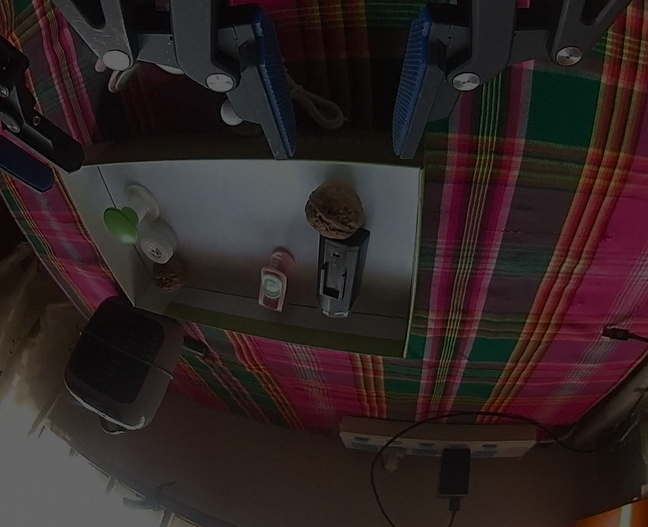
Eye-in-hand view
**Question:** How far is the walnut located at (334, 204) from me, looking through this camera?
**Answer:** 17.3 centimetres

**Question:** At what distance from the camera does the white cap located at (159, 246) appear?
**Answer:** 24.1 centimetres

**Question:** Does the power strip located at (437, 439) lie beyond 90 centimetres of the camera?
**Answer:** No

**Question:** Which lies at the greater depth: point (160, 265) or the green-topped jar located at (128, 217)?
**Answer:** Point (160, 265)

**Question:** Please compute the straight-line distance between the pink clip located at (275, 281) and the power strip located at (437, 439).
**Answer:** 30.5 centimetres

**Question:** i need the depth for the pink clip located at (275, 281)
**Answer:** 22.4 centimetres

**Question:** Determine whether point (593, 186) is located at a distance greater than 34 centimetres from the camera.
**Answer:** No

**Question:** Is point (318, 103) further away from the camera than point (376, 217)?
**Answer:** No

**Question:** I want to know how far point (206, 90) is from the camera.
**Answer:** 16.5 centimetres

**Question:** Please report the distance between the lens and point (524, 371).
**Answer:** 27.2 centimetres

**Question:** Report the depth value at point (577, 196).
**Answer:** 15.1 centimetres

